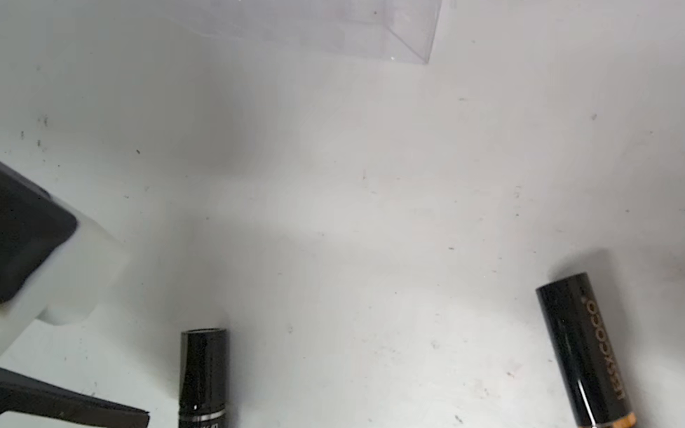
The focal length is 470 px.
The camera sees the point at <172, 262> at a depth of 296 mm.
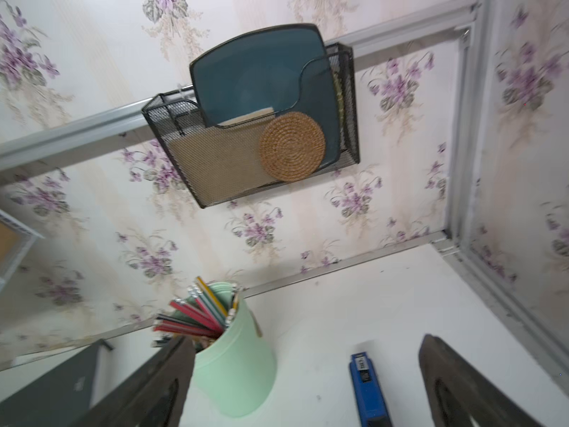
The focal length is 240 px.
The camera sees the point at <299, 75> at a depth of 302 mm.
